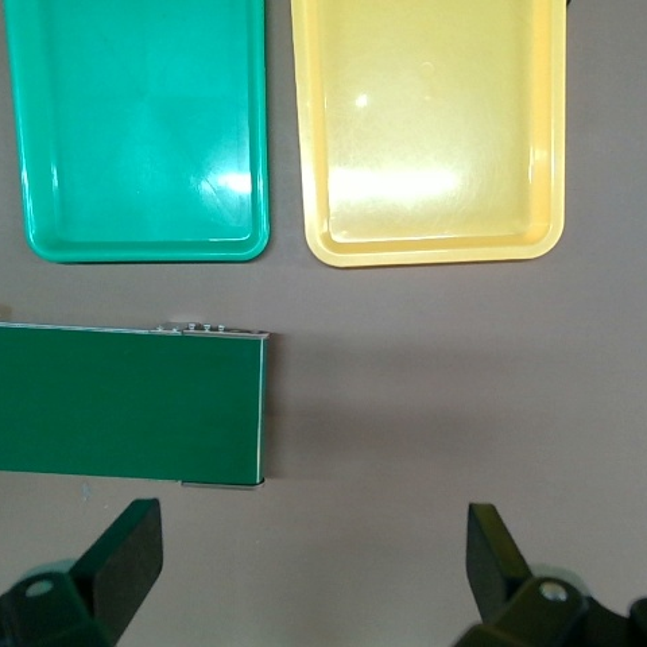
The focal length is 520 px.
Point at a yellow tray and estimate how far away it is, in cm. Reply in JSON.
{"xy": [429, 100], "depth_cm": 53.7}
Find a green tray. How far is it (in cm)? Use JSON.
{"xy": [139, 95], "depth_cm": 53.8}
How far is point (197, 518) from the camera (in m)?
0.602
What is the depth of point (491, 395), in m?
0.580
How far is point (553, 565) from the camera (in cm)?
60.8
